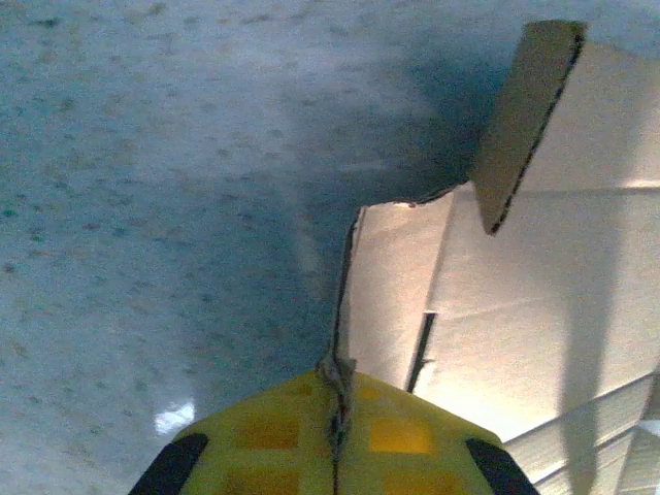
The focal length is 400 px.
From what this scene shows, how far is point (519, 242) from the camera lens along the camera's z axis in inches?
7.40

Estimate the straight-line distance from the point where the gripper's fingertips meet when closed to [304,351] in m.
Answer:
0.058

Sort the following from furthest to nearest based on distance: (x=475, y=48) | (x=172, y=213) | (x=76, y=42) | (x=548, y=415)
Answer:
(x=548, y=415) > (x=475, y=48) > (x=172, y=213) > (x=76, y=42)

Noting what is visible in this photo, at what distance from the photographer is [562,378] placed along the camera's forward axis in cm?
25.0

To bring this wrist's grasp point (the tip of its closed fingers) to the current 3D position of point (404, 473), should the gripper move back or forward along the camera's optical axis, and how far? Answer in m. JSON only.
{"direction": "back", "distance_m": 0.035}

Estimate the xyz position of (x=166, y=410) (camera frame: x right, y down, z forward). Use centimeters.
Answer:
(-5.3, 5.4, 13.0)

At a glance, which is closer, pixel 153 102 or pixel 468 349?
pixel 153 102

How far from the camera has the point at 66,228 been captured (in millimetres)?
103

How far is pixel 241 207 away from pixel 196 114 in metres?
0.029

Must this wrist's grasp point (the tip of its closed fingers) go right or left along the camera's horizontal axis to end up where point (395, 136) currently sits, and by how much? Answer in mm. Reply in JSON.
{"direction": "right", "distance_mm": 22}

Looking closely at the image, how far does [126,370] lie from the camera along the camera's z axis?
0.120 meters

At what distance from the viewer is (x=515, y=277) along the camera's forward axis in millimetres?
196

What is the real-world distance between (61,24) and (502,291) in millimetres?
192

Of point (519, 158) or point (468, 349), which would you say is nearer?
point (519, 158)

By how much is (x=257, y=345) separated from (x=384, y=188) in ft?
0.237

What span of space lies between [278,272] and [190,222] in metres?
0.034

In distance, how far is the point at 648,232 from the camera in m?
0.233

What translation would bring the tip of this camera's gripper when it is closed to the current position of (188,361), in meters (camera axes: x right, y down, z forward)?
(-0.047, 0.003, 0.036)

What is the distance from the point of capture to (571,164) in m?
0.181

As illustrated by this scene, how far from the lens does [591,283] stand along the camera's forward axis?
0.753 feet

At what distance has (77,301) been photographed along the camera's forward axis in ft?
0.356

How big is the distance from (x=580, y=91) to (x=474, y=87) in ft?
0.149

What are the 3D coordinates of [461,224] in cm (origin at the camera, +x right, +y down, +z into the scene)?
(5.4, -0.9, 16.4)

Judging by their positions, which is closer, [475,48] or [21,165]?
[21,165]

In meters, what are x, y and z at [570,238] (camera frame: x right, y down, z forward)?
(0.123, -0.004, 0.204)

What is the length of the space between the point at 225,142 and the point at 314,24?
44 millimetres

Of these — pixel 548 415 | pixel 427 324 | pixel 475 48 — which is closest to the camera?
pixel 475 48
